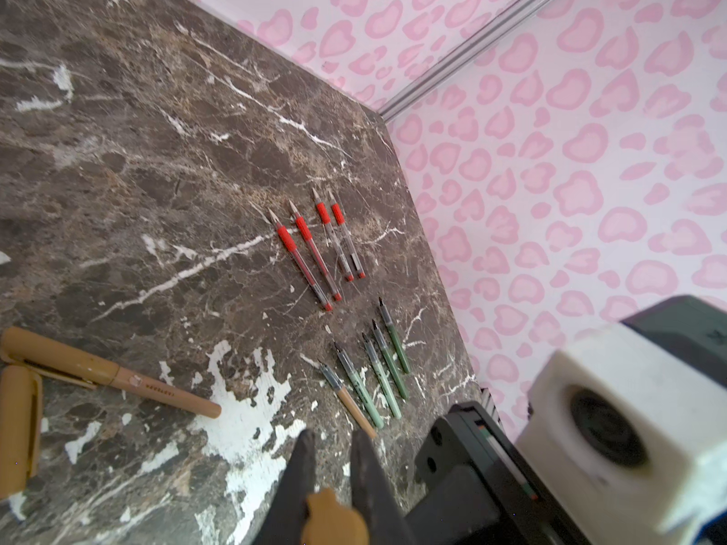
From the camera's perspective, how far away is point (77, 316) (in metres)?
0.18

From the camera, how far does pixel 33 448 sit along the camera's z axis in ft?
0.47

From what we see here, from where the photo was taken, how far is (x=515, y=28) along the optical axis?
693 mm

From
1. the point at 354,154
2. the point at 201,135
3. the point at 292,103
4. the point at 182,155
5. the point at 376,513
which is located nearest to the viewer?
the point at 376,513

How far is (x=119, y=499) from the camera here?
0.561 ft

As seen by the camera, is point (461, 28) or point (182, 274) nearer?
point (182, 274)

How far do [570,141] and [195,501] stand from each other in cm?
82.8

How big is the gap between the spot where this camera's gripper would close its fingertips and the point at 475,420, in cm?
8.7

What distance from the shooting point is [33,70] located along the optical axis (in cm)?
19.5

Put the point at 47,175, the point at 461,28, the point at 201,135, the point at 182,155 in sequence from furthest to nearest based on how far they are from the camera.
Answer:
the point at 461,28 → the point at 201,135 → the point at 182,155 → the point at 47,175

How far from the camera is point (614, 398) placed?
7.8cm

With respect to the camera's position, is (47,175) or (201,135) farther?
(201,135)

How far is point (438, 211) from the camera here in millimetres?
824

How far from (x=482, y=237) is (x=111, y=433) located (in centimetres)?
77.5

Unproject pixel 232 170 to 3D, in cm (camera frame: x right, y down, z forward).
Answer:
(-14.6, -10.6, 32.3)

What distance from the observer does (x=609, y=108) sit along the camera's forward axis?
0.65 metres

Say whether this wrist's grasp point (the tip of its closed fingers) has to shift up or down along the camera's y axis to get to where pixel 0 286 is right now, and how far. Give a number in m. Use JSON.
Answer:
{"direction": "up", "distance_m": 0.043}

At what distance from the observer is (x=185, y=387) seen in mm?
220

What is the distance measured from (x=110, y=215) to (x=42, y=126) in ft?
0.23

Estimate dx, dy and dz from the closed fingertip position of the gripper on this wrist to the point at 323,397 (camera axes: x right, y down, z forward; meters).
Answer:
(-0.037, 0.079, 0.240)

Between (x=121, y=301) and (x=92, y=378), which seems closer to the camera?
(x=92, y=378)

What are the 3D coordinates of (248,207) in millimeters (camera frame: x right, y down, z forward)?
(-129, -67, 327)

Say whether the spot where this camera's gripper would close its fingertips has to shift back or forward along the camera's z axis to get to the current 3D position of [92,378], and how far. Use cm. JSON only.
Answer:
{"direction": "forward", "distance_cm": 7.4}

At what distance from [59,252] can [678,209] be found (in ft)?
2.94

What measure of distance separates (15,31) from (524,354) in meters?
0.93

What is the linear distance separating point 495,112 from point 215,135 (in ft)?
2.14

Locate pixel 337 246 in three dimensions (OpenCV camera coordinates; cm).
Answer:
(-4.1, -3.5, 44.0)
